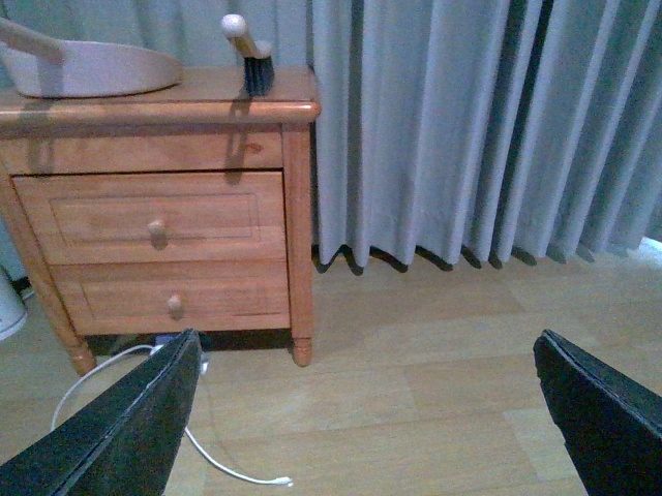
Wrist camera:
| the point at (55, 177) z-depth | 57.5 cm. |
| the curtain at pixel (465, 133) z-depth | 87.3 cm. |
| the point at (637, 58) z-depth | 81.3 cm. |
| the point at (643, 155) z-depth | 90.1 cm. |
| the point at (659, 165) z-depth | 88.6 cm. |
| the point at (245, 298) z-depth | 70.3 cm. |
